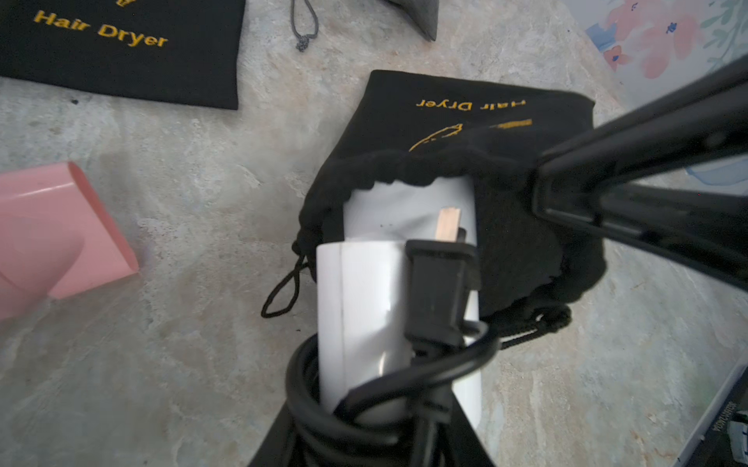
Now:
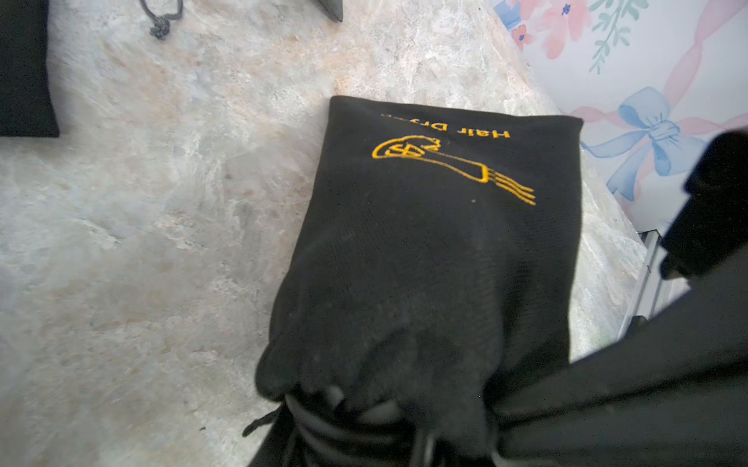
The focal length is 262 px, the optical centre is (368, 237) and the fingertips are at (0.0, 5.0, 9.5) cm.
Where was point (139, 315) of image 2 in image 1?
[267, 237]
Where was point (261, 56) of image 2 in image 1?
[368, 65]
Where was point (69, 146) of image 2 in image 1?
[240, 118]
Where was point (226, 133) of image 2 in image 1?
[338, 120]
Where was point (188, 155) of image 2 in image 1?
[310, 132]
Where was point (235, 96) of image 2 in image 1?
[346, 93]
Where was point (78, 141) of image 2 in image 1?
[245, 115]
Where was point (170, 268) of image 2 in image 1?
[290, 209]
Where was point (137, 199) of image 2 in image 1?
[275, 158]
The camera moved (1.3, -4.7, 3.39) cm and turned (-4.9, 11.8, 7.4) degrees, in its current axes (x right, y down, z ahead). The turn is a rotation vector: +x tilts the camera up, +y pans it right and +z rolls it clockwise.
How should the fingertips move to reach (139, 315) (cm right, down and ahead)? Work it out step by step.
Match in image 1: (267, 237)
Lens distortion: small
Without the rotation = (267, 237) rotated by (4.9, -11.8, -7.4) degrees = (198, 232)
Parallax in y = 232 − 315 = -83 px
Pixels from centre = 232 − 237 = -5 px
Depth = (focal length × move down − pixels from centre × move ahead) ÷ parallax = (262 × (-4.7) − (-5) × 3.39) ÷ (-83) = (-1231.4 − (-16.95)) ÷ (-83) = -1214.45 ÷ (-83) = 14.6 cm
Right of the camera ≈ -12.8 cm
Down from the camera ≈ 4.1 cm
From the fingertips = (right, down, depth) − fingertips = (-12.8, 4.1, 14.6) − (0.0, 5.0, 9.5) = (-12.8, -0.9, 5.1) cm
Would closing now pinch that exact spot? no
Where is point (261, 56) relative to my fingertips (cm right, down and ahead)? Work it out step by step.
Match in image 1: (368, 65)
Lens distortion: small, but non-square pixels can throw off triangulation
Depth ≈ 23.4 cm
Right of the camera ≈ -9.6 cm
Down from the camera ≈ -15.3 cm
From the fingertips = (right, down, depth) − fingertips = (-9.6, -15.3, 23.4) − (0.0, 5.0, 9.5) = (-9.6, -20.3, 13.9) cm
Would closing now pinch that exact spot? no
